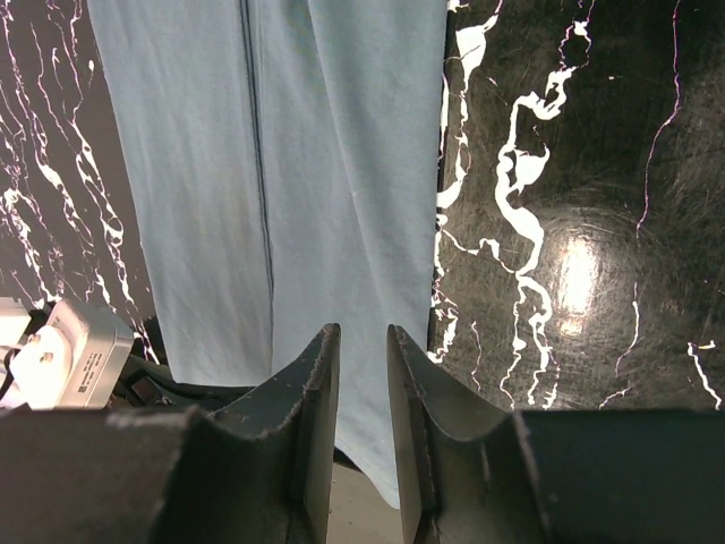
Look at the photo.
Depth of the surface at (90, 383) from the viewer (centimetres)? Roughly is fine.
21cm
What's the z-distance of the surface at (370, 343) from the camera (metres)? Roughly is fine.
0.30m
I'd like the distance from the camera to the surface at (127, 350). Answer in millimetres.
215mm
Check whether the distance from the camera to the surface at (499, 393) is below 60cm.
Yes
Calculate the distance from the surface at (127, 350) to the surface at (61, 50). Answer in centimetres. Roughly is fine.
25cm
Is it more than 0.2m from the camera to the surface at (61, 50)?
Yes
